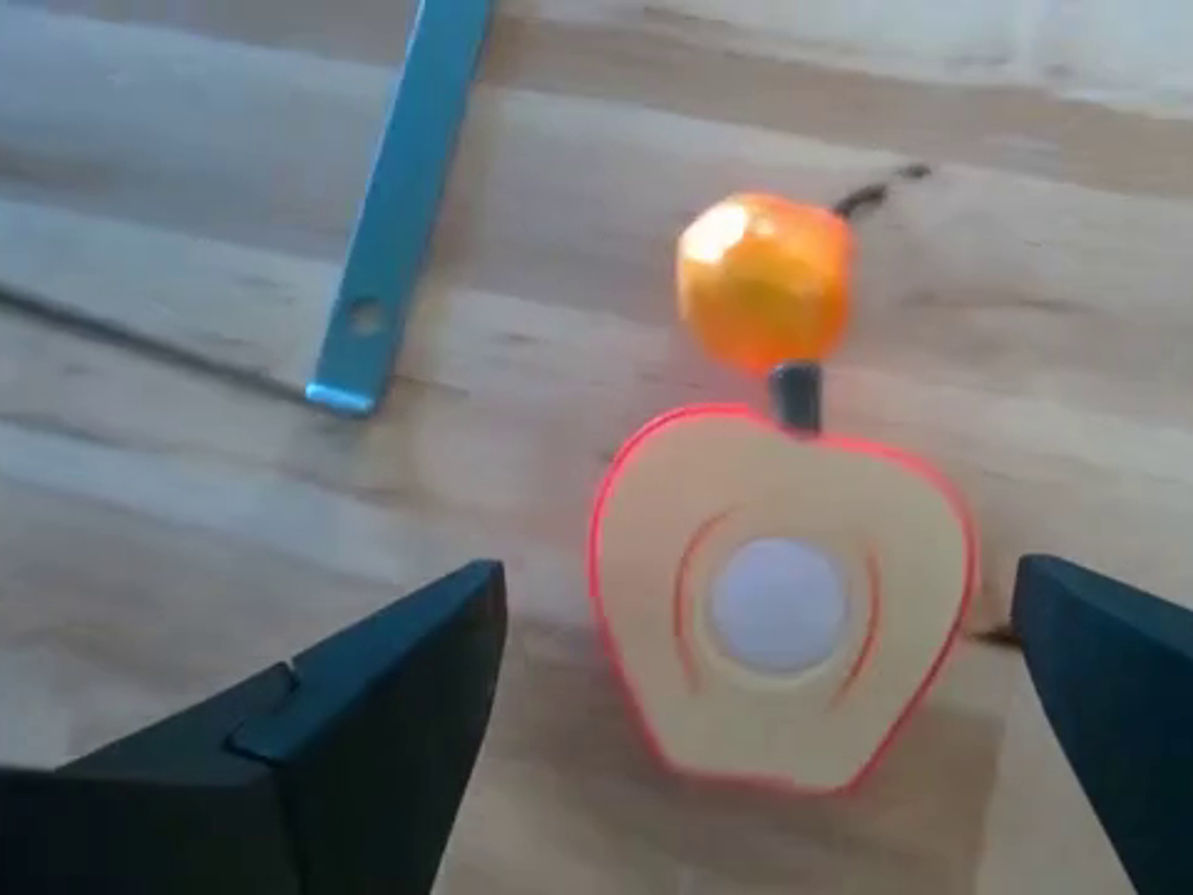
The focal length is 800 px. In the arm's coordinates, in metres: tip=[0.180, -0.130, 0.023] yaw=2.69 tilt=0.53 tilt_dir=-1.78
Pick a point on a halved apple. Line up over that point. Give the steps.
Halved apple: at (784, 602)
Spot straight below the gripper: (780, 583)
Offset right in the picture ≈ 0.001 m
Offset up in the picture ≈ -0.002 m
Picture right, in the arm's axes = (cos(yaw), sin(yaw)) = (cos(2.69), sin(2.69)) = (-0.900, 0.436)
Picture up, in the arm's axes = (-sin(yaw), cos(yaw)) = (-0.436, -0.900)
Move = offset right × picture right + offset up × picture up = 0.001 × (-0.900, 0.436) + (-0.002) × (-0.436, -0.900) = (0.000, 0.002) m
New position = tip + move = (0.180, -0.130) + (0.000, 0.002) = (0.180, -0.128) m
Distance to move = √(0.000² + 0.002²) = 0.002 m
Lined up to begin with (within 0.02 m)? 0.002 < 0.02, so yes
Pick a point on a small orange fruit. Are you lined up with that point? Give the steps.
Small orange fruit: at (764, 279)
Spot straight below the gripper: (780, 583)
Offset right in the picture ≈ -0.003 m
Offset up in the picture ≈ 0.049 m
Picture right, in the arm's axes = (cos(yaw), sin(yaw)) = (cos(2.69), sin(2.69)) = (-0.900, 0.436)
Picture up, in the arm's axes = (-sin(yaw), cos(yaw)) = (-0.436, -0.900)
Move = offset right × picture right + offset up × picture up = -0.003 × (-0.900, 0.436) + 0.049 × (-0.436, -0.900) = (-0.019, -0.045) m
New position = tip + move = (0.180, -0.130) + (-0.019, -0.045) = (0.161, -0.175) m
Distance to move = √((-0.019)² + (-0.045)²) = 0.049 m
Lined up (within 0.02 m)? 0.049 ≥ 0.02, so no
